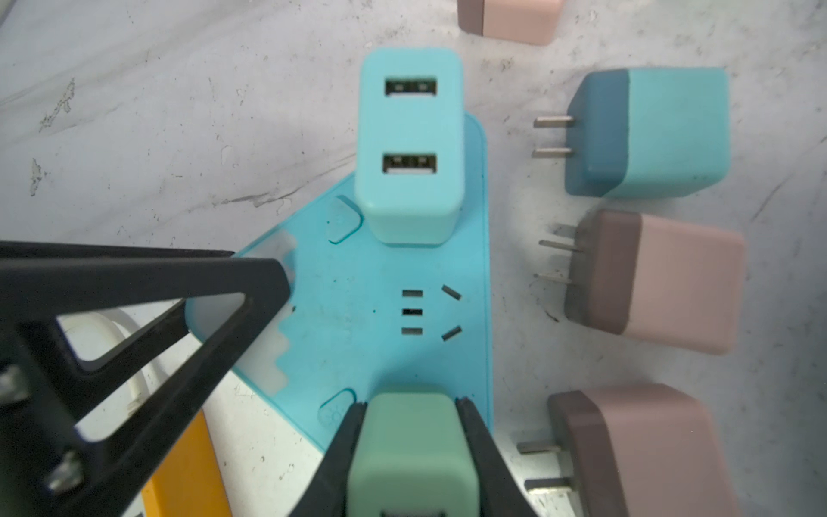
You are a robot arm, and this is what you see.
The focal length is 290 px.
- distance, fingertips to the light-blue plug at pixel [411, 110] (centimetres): 8.5
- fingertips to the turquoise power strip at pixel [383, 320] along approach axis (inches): 0.8
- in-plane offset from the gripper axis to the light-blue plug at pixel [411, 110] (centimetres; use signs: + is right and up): [0.2, 8.4]
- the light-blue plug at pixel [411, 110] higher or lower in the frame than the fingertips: higher
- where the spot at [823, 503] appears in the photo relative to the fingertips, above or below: below
